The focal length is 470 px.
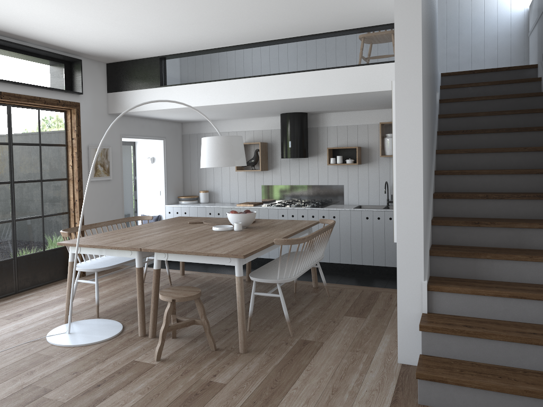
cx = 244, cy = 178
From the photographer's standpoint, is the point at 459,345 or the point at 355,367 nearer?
the point at 459,345

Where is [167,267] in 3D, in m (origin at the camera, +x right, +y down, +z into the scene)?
(-0.90, 1.05, 5.51)

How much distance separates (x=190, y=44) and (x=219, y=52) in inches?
16.4

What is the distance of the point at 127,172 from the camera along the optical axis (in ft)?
25.6

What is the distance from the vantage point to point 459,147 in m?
4.58

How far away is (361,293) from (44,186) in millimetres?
3916

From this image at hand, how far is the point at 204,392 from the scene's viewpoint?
2.93 meters

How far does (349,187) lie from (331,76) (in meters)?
2.34

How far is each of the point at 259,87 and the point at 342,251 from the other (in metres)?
2.62

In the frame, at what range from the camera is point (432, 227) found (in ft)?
12.1

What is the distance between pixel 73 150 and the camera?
5996 millimetres

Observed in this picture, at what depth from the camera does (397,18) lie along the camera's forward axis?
319 centimetres

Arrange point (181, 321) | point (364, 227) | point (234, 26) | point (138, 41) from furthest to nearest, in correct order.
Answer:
point (364, 227), point (138, 41), point (234, 26), point (181, 321)

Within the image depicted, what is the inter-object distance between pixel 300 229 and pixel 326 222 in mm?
418

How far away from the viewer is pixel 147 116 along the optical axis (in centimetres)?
698

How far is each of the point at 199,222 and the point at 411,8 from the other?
3164 millimetres

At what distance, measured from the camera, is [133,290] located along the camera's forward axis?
5.34m

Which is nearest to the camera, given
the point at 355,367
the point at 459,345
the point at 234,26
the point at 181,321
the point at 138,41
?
the point at 459,345

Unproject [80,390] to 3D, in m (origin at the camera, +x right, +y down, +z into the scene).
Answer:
(-1.04, 1.36, 2.99)

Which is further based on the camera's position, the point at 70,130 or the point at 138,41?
the point at 70,130

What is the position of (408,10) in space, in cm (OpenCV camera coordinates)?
(110, -113, 316)

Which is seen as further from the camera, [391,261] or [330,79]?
[391,261]

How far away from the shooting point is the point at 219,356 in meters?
3.46
